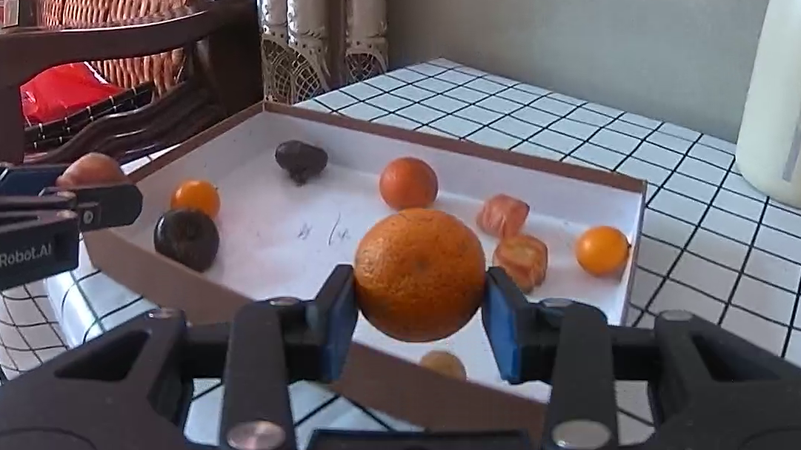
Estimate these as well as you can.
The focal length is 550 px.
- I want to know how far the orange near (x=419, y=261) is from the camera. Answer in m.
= 0.129
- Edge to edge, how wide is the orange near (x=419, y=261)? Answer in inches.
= 1.3
